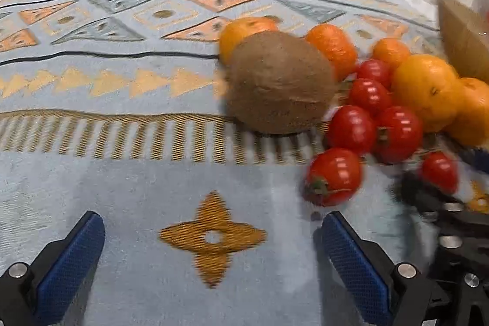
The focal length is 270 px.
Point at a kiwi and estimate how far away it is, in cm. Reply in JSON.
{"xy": [279, 82], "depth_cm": 11.7}
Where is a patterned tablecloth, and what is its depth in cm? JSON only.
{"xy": [81, 157], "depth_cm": 13.0}
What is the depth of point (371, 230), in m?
0.11
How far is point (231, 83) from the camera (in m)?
0.13
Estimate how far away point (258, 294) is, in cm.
9.7
